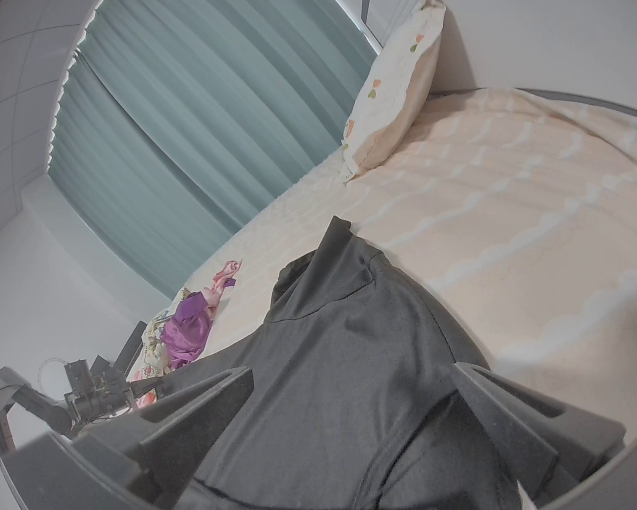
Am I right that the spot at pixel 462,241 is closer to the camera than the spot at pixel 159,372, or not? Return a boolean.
True

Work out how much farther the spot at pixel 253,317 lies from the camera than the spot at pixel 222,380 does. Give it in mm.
Roughly 259 millimeters.

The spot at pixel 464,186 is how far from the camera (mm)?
Roughly 206 millimeters.

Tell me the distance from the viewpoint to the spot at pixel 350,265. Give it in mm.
Roughly 236 millimeters.

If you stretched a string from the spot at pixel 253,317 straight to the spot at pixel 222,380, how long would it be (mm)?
Roughly 271 millimeters.

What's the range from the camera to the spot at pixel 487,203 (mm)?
Roughly 166 millimeters.

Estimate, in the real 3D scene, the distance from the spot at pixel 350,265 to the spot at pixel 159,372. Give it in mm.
Roughly 571 millimeters.

